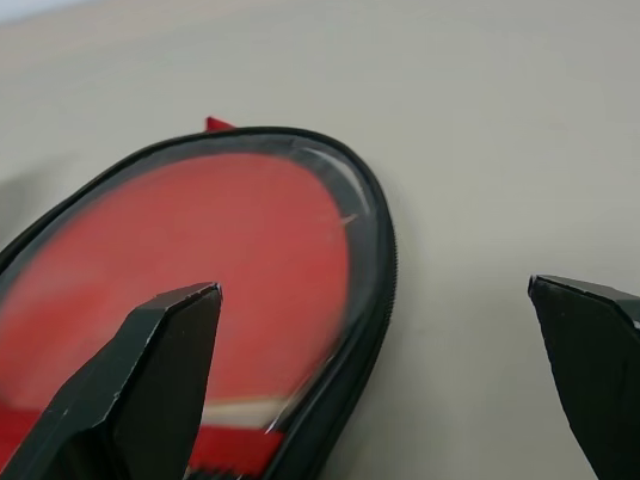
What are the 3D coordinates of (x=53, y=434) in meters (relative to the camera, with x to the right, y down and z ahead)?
(-0.032, 0.024, 0.056)

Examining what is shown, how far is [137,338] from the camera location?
0.229 feet

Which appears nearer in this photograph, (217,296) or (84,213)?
(217,296)

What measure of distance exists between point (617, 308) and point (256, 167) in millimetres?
160

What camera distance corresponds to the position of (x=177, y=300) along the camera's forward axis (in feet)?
0.271

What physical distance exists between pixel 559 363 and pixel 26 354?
177 mm

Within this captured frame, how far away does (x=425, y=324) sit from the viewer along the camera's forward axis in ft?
0.494

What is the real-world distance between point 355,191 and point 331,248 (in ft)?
0.104

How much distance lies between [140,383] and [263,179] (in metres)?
0.145

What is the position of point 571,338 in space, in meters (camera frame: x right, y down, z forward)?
(0.046, 0.018, 0.086)

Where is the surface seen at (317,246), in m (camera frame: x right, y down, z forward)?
(-0.001, 0.002, 0.169)

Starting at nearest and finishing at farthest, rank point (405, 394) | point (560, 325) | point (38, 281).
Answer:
point (560, 325) → point (405, 394) → point (38, 281)

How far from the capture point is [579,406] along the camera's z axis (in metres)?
0.084

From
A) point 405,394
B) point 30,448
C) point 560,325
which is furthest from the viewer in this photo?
point 405,394

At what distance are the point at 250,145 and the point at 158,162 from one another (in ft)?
0.160

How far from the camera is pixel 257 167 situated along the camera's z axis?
20.8 centimetres

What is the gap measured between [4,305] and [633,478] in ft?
0.712

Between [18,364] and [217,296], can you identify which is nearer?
[217,296]

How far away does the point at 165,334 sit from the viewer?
0.072m

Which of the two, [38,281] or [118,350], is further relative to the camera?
[38,281]

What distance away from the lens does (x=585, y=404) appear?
3.21 inches

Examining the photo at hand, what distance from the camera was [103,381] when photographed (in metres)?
0.063

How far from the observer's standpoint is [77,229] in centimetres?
21.4
